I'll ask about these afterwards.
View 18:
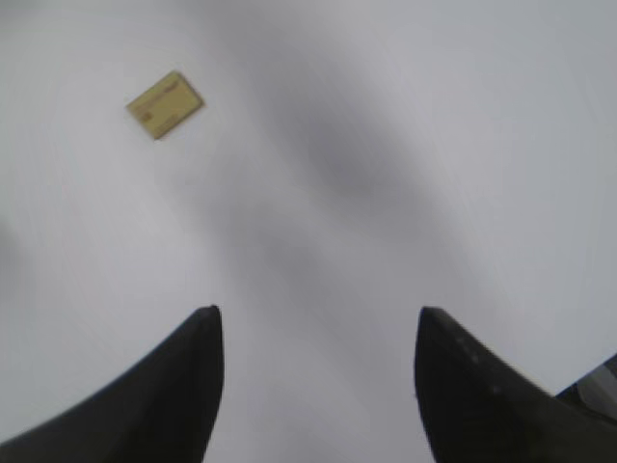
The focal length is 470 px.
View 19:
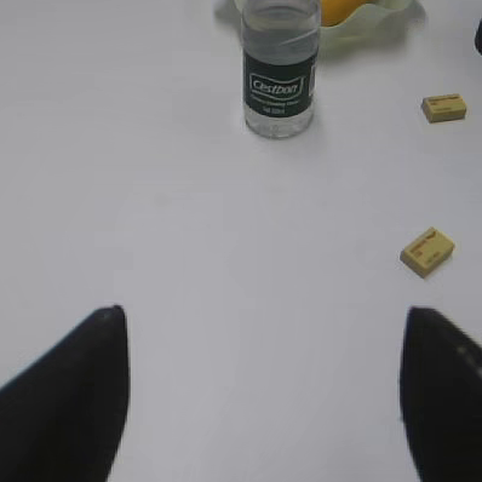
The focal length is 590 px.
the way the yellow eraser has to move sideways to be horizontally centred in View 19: left.
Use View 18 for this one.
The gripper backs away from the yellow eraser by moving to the right.
